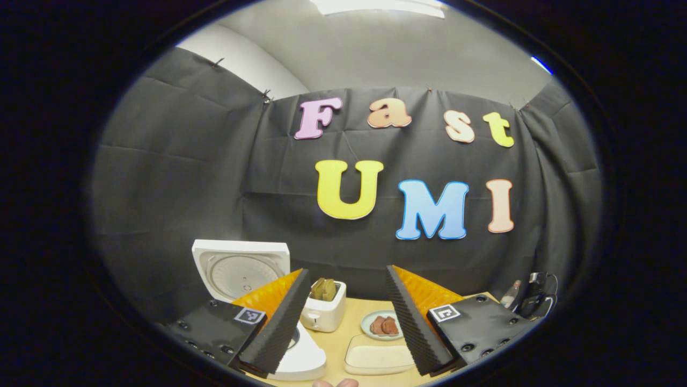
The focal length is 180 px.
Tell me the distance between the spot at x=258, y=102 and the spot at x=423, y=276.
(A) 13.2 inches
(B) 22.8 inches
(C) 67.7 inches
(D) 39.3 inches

(C) 67.7 inches

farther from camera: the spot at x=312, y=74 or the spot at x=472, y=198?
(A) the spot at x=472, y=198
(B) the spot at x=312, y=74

(B) the spot at x=312, y=74

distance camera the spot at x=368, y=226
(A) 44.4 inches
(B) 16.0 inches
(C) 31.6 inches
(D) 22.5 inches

(C) 31.6 inches

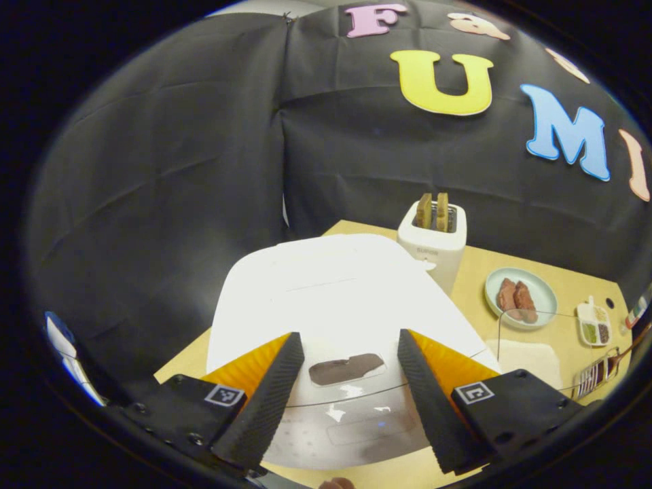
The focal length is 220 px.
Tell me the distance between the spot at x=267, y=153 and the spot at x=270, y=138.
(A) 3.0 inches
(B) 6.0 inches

(A) 3.0 inches

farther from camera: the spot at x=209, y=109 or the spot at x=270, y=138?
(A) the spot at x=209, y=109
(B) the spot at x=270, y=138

(B) the spot at x=270, y=138

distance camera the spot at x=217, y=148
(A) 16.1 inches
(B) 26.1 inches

(B) 26.1 inches

